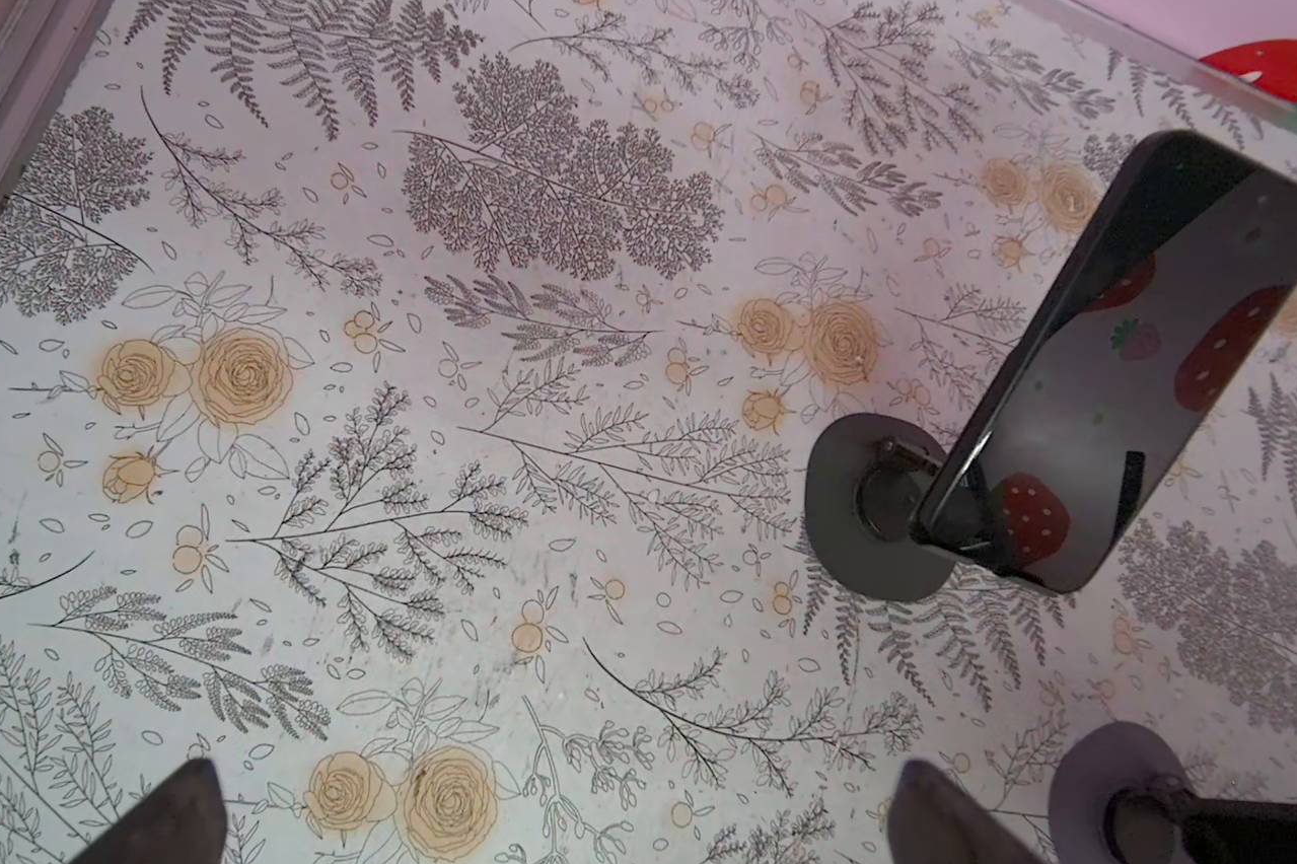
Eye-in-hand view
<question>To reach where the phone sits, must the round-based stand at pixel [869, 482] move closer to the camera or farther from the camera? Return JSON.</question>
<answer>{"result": "closer"}</answer>
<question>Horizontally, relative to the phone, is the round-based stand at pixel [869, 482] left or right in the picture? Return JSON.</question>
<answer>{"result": "left"}</answer>
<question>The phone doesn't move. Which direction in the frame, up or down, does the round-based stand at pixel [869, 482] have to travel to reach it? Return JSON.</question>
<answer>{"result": "up"}</answer>
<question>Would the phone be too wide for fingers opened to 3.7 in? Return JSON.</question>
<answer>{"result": false}</answer>
